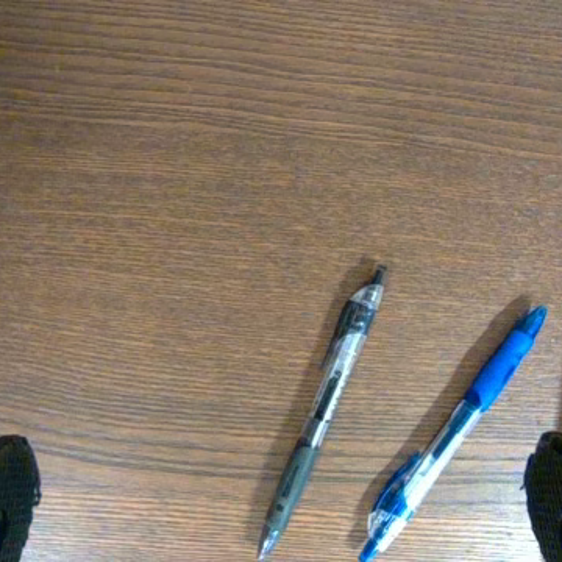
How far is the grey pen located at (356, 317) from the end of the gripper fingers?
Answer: ~14.3 centimetres.
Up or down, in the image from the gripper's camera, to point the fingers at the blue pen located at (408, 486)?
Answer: Down.
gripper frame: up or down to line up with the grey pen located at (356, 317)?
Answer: Down.
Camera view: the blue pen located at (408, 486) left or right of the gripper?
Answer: Right.
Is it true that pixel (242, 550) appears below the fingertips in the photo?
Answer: Yes.
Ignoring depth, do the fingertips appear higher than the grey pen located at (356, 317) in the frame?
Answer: No.
